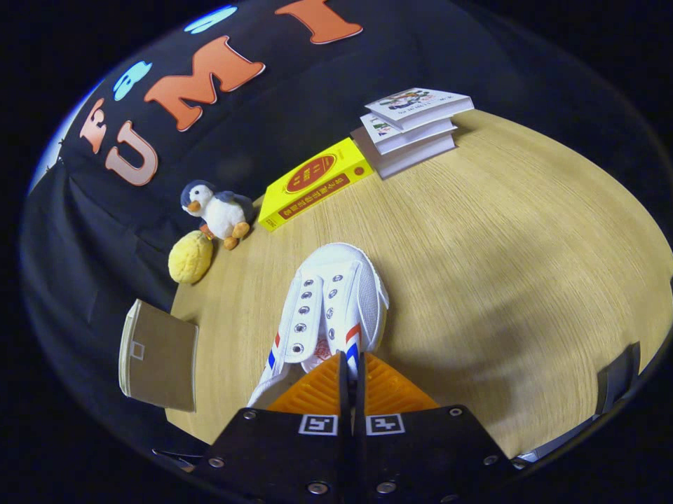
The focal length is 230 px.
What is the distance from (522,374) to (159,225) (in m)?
1.37

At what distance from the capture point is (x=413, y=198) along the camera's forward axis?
0.33 metres

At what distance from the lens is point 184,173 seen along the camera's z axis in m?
0.70

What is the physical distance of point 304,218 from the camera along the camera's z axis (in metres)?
0.46

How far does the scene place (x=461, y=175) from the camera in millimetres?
299

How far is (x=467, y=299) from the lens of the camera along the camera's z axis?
0.20 m

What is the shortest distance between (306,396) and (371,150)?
0.46 metres

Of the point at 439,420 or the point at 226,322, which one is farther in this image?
the point at 226,322

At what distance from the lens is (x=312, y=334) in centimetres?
15.0

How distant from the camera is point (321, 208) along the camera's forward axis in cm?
44.3

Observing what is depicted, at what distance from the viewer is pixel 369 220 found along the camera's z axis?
1.148ft

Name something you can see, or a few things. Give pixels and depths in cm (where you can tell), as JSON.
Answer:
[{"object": "tan cardboard storage box", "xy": [158, 353]}, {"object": "plush penguin", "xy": [216, 210], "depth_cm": 53.0}, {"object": "yellow book", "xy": [315, 183], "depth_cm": 44.3}, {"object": "white canvas shoe", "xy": [334, 308], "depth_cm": 16.3}, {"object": "wooden table", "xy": [512, 266], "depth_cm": 19.0}, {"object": "yellow bumpy ball", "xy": [190, 257], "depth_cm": 55.4}]

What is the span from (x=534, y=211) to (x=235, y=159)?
82.6cm

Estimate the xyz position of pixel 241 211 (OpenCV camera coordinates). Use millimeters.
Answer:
(-249, -124, 560)

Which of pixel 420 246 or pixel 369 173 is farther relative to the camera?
pixel 369 173

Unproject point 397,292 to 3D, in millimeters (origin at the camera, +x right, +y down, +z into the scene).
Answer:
(69, 53, 253)

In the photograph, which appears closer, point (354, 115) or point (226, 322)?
point (226, 322)

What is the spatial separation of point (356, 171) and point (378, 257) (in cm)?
22.6
